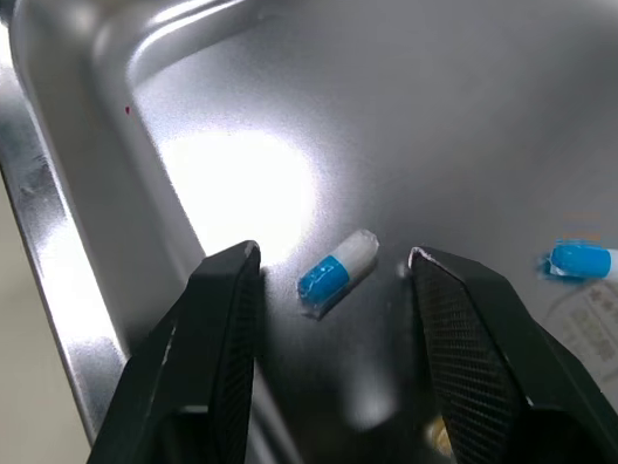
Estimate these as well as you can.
**From where the camera sits, does point (114, 423) lie nearer than the blue-white capsule seen at (338, 274)?**
Yes

**What's the z-distance of point (412, 355) from the camera? [centimetres]**
~10.4cm

**For this image, determine the depth of point (440, 329). [centimetres]**
~9.8cm

**From the camera, how far is point (334, 367)? [centimetres]**
~10.3cm

